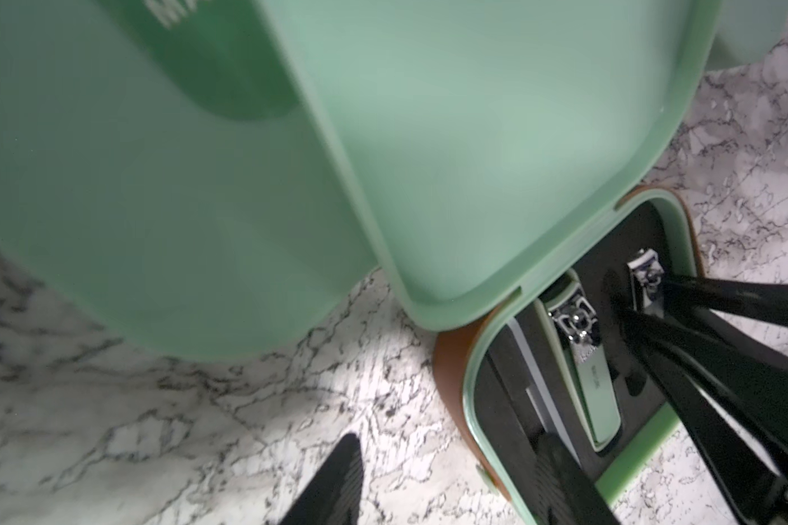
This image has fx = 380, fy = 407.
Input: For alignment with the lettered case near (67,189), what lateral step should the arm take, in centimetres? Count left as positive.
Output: 5.3
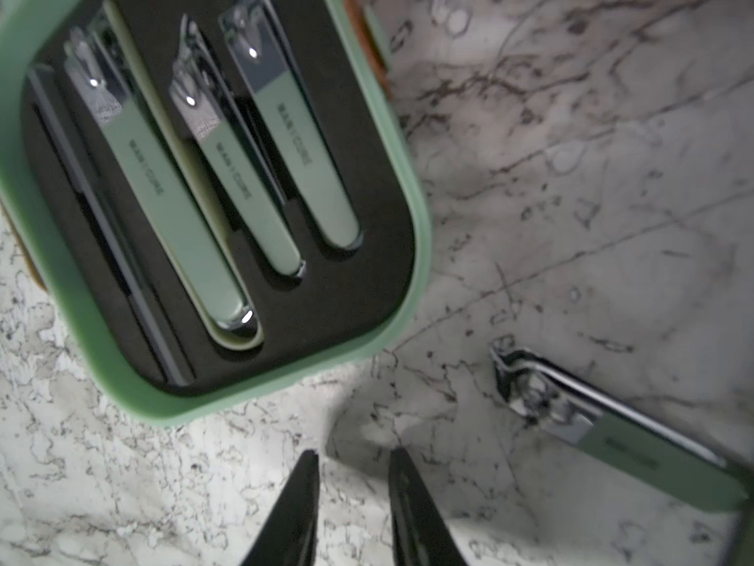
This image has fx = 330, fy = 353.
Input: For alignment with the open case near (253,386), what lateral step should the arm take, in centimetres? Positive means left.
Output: 2.9
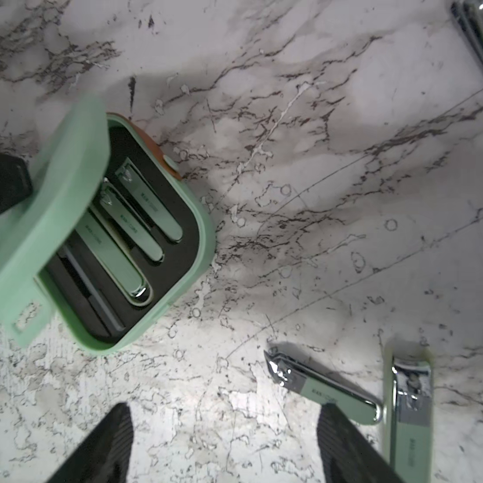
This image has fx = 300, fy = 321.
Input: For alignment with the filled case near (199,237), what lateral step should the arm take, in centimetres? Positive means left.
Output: 1.6
